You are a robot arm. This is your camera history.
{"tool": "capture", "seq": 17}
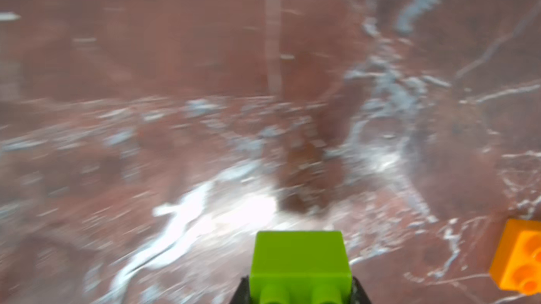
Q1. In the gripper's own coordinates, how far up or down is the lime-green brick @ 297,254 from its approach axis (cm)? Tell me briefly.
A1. 1.6cm up relative to the gripper axis.

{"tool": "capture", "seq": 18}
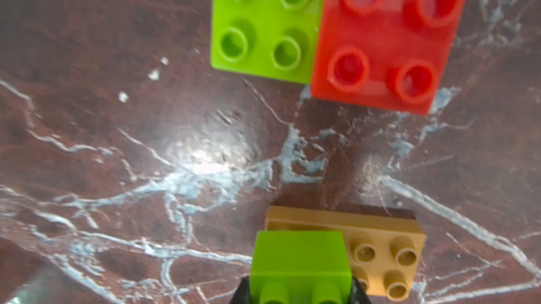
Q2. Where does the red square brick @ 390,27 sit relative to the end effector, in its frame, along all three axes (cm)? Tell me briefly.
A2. 2.1cm to the right, 8.3cm up and 0.3cm forward from the fingertips.

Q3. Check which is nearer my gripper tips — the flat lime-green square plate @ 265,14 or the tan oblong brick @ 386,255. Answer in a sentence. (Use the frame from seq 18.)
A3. That's the tan oblong brick.

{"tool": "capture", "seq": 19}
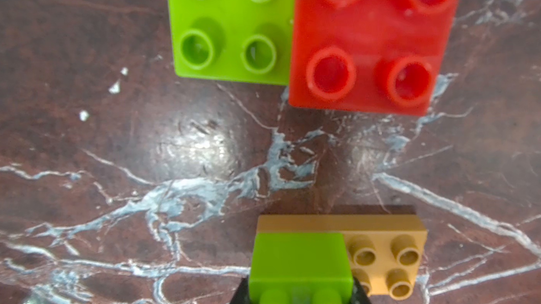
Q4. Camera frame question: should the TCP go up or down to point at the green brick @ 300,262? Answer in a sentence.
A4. I'd say up.

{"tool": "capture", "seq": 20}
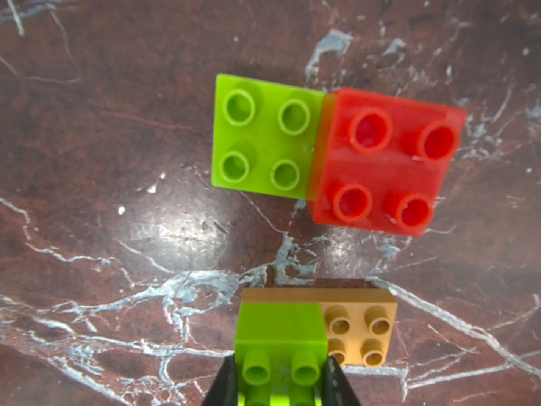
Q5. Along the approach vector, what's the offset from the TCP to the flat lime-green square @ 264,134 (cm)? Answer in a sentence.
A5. It's 1.9cm.

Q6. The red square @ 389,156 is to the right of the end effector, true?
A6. yes

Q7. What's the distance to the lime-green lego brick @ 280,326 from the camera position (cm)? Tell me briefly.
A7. Somewhere near 9.0cm.

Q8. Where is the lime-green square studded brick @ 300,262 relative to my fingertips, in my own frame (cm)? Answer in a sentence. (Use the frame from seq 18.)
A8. 0.1cm to the right, 1.6cm up and 0.3cm back to get there.

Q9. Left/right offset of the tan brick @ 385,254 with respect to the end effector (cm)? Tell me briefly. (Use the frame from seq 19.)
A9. About 3.3cm to the right, I think.

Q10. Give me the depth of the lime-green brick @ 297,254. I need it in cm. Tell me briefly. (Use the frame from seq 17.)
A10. Somewhere near 8.9cm.

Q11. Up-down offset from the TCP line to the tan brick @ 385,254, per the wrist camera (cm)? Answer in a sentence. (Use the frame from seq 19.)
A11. It's 0.7cm up.

